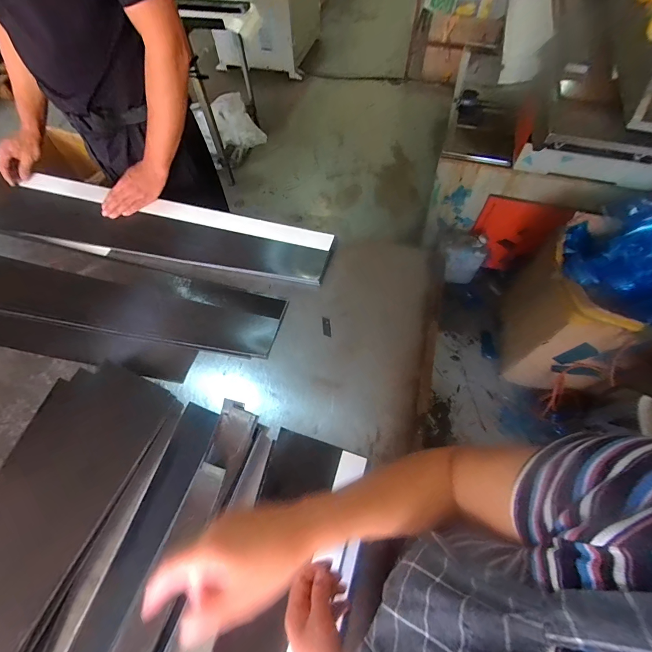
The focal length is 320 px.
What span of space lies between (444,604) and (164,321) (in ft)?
2.28

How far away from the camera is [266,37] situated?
207.8cm

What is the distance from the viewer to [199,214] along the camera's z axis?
823 mm

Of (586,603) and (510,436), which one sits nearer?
(586,603)

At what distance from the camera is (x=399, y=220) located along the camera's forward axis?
1586 mm

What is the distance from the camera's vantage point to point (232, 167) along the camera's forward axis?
1.96 m

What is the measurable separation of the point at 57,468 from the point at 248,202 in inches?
64.24

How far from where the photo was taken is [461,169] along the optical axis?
1.18 m

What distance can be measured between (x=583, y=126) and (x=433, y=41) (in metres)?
1.67

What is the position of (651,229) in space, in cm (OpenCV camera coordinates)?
(87.4, -25.9, 87.3)

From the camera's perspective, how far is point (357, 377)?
0.62 meters

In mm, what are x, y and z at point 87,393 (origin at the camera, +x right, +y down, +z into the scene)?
(-447, 127, 609)

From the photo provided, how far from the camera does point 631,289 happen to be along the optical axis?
0.88 m

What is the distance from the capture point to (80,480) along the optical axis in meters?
0.58

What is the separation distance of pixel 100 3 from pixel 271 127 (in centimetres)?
154.7

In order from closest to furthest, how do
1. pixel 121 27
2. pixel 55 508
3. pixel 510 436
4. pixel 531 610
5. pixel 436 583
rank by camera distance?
1. pixel 531 610
2. pixel 436 583
3. pixel 55 508
4. pixel 121 27
5. pixel 510 436

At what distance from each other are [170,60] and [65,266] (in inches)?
19.85

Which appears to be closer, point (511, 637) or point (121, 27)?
point (511, 637)

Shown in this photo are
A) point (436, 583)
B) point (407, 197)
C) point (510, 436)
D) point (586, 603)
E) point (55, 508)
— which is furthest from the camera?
point (407, 197)

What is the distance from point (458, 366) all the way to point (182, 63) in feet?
4.31

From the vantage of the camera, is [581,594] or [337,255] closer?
[581,594]

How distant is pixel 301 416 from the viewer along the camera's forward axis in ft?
1.92

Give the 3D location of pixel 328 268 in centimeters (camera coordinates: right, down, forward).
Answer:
(0.5, -12.7, 72.5)
